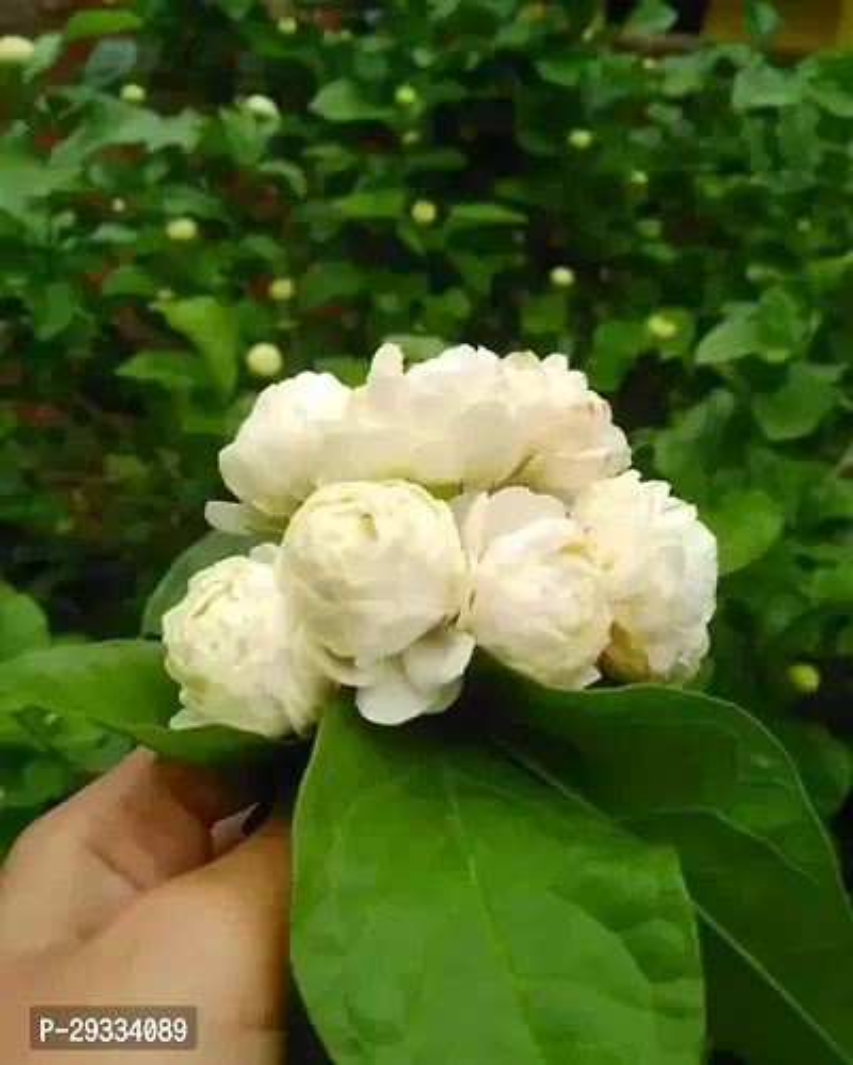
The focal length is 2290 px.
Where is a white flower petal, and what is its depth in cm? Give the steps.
Location: (438, 658)
Edge pixels: (408, 677), (472, 637)
Apparent size = √((472 − 408)² + (677 − 637)²) = 75 px
Actual size ≈ 1.3 cm
Depth = focal length × actual size ÷ apparent size = 2290 × 1.3 ÷ 75 = 39.7 cm
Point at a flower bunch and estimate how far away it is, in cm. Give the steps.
Location: (438, 547)
Edge pixels: (190, 581), (694, 509)
Apparent size = √((694 − 190)² + (581 − 509)²) = 509 px
Actual size ≈ 9.0 cm
Depth = focal length × actual size ÷ apparent size = 2290 × 9.0 ÷ 509 = 40.5 cm
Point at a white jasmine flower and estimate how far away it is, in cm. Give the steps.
Location: (651, 577)
Edge pixels: (628, 474), (674, 681)
Apparent size = √((674 − 628)² + (681 − 474)²) = 212 px
Actual size ≈ 3.8 cm
Depth = focal length × actual size ÷ apparent size = 2290 × 3.8 ÷ 212 = 41.0 cm
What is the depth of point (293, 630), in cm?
40.8
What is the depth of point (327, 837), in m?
0.388
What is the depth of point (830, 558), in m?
0.583
